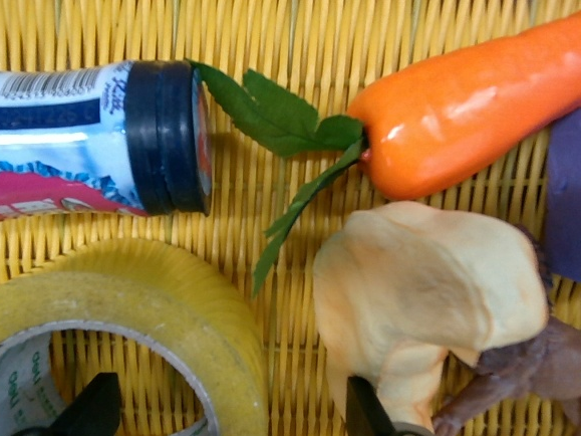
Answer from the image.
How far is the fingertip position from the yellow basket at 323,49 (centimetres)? about 13.8 cm
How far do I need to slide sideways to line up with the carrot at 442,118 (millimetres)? 65 mm to the right
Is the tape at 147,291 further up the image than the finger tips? yes
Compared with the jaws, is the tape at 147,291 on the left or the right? left
